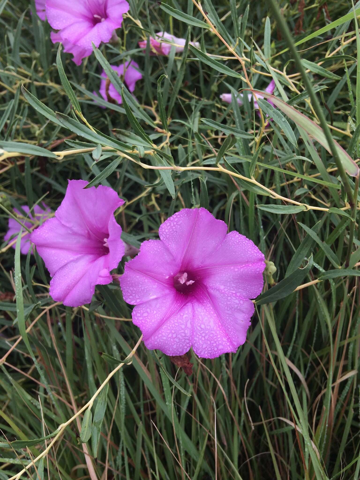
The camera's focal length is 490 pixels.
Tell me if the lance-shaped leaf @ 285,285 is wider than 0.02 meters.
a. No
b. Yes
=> a
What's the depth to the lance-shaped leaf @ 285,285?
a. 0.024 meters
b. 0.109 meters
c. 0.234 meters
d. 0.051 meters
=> c
